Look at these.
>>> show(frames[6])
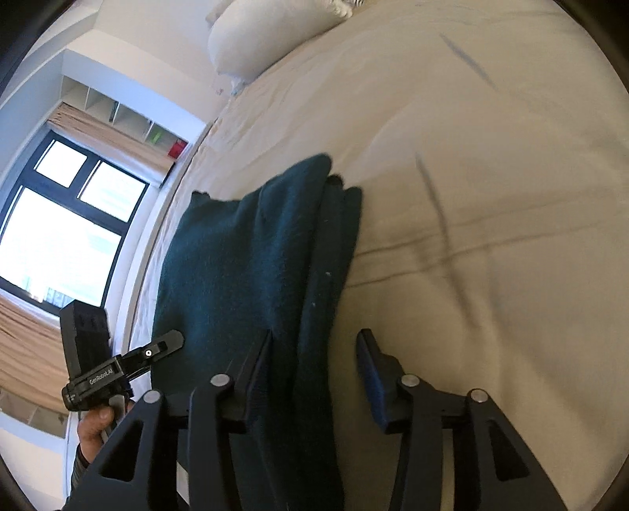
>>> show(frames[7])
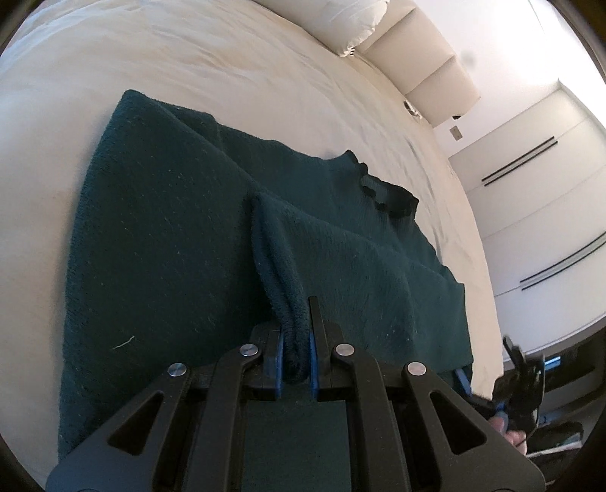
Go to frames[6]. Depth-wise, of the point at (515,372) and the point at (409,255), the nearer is the point at (515,372).
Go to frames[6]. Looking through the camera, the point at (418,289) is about 4.8 inches away.
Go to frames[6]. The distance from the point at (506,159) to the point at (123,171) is 110.5 inches.
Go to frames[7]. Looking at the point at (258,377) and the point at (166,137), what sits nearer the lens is the point at (258,377).
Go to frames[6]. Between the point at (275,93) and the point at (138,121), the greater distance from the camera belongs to the point at (138,121).
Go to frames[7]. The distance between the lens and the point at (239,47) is 10.4 inches.
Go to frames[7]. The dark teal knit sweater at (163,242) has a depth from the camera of 4.3 inches.
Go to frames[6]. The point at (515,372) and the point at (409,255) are 3.4 inches apart.
